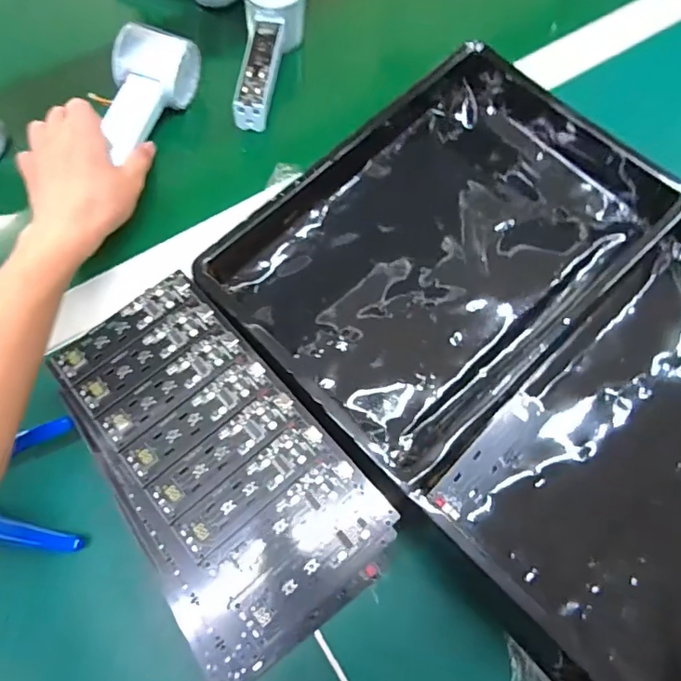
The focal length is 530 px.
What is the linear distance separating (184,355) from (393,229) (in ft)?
0.600

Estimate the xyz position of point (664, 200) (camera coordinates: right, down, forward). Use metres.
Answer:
(0.210, -0.093, 0.382)

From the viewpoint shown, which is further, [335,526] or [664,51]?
[664,51]

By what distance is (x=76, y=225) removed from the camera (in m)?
0.328

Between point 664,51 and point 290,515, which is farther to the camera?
point 664,51

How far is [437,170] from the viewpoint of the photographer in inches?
16.15

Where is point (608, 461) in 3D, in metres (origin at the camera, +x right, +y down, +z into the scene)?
(0.151, 0.070, 0.327)

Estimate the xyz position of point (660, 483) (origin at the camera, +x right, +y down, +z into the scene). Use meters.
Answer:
(0.175, 0.080, 0.322)

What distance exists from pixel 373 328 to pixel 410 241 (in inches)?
3.10

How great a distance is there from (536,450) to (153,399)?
0.750 ft

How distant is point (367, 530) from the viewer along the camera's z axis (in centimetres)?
27.8

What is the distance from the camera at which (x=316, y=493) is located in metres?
0.283

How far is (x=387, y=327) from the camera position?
363 millimetres

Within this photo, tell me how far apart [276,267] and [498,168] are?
185 mm

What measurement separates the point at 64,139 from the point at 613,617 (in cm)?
44.5

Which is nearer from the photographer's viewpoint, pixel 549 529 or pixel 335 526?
pixel 335 526

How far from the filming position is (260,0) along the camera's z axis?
1.499ft

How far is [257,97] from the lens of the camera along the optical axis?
441 millimetres

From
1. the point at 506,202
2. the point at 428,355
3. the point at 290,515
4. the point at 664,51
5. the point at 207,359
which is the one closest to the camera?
the point at 290,515

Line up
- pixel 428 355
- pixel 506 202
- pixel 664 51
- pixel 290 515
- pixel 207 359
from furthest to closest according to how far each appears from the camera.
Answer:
pixel 664 51 > pixel 506 202 > pixel 428 355 > pixel 207 359 > pixel 290 515

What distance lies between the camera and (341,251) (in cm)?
38.2

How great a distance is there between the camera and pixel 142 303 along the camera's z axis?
31.4cm

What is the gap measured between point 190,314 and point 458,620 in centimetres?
24.4
